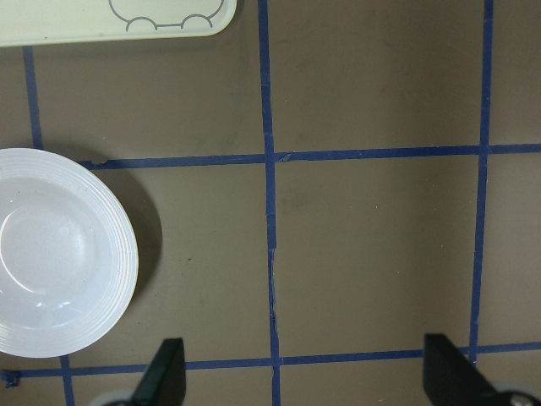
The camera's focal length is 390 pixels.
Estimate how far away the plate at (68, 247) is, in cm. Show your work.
Real size: about 20.9 cm
Edge pixels: (68, 159), (68, 353)
Apparent size = 353 - 159 = 194 px
Distance from the camera = focal length * real size / apparent size = 390 * 20.9 / 194 = 42.0 cm
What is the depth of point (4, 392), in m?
0.462
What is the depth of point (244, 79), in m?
0.413
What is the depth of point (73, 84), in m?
0.408
